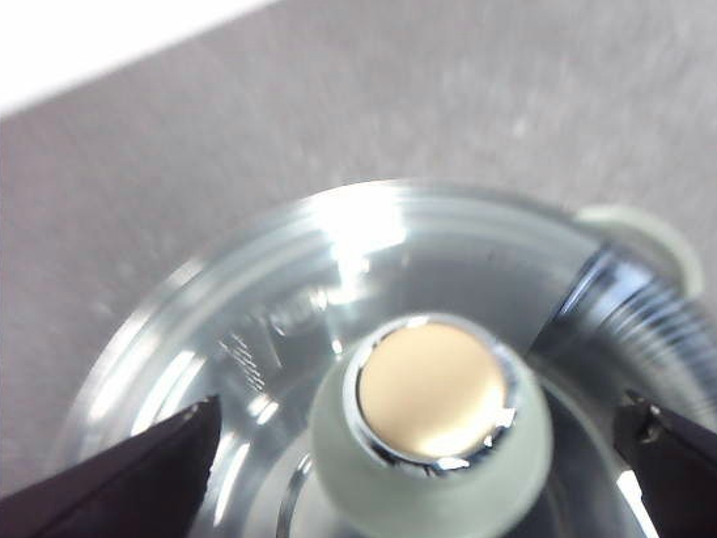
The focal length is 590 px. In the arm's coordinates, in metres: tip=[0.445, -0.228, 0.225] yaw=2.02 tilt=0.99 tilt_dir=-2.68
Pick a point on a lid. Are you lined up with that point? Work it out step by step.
Lid: at (250, 323)
Where the gripper would land if lowered vertically: (423, 452)
Error right in the picture ≈ -0.070 m
Error up in the picture ≈ 0.075 m
Picture right, in the arm's axes = (cos(yaw), sin(yaw)) = (cos(2.02), sin(2.02)) = (-0.434, 0.901)
Picture up, in the arm's axes = (-sin(yaw), cos(yaw)) = (-0.901, -0.434)
Move = error right * picture right + error up * picture up = -0.070 * (-0.434, 0.901) + 0.075 * (-0.901, -0.434) = (-0.037, -0.096) m
Goal = tip + move = (0.445, -0.228) + (-0.037, -0.096) = (0.408, -0.324) m
Length of the move = sqrt((-0.037)^2 + (-0.096)^2) = 0.103 m
Lined up (within 0.02 m)? 0.103 >= 0.02, so no
